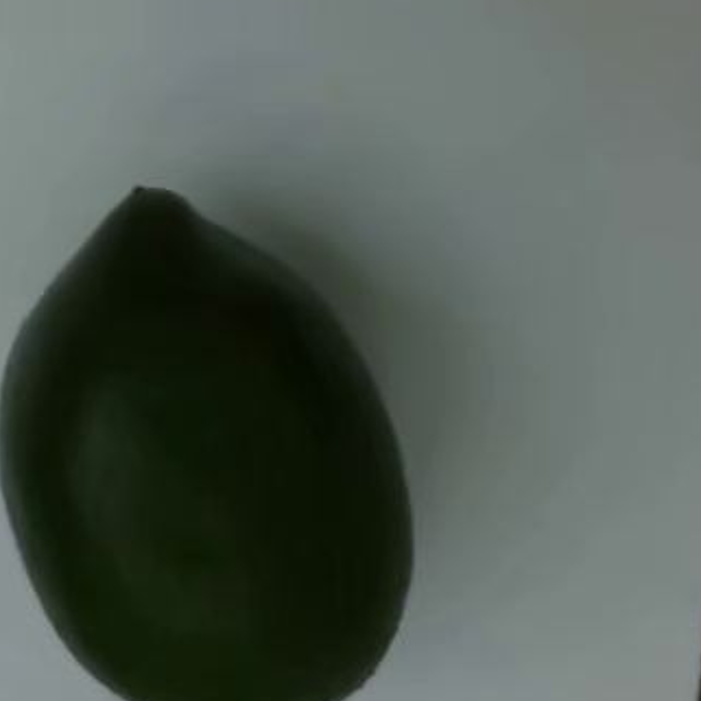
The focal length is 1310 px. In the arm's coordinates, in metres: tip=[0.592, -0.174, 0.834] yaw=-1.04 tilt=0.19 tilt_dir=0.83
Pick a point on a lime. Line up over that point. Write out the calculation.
Lime: at (204, 470)
Where the gripper would land: (218, 451)
Error right in the picture ≈ -0.002 m
Error up in the picture ≈ -0.002 m
Picture right, in the arm's axes = (cos(yaw), sin(yaw)) = (cos(-1.04), sin(-1.04)) = (0.506, -0.862)
Picture up, in the arm's axes = (-sin(yaw), cos(yaw)) = (0.862, 0.506)
Move = error right × picture right + error up × picture up = -0.002 × (0.506, -0.862) + (-0.002) × (0.862, 0.506) = (-0.003, 0.001) m
Target = tip + move = (0.592, -0.174) + (-0.003, 0.001) = (0.589, -0.173) m
Length of the move = √((-0.003)² + 0.001²) = 0.003 m
Already lined up (within 0.02 m)? 0.003 < 0.02, so yes
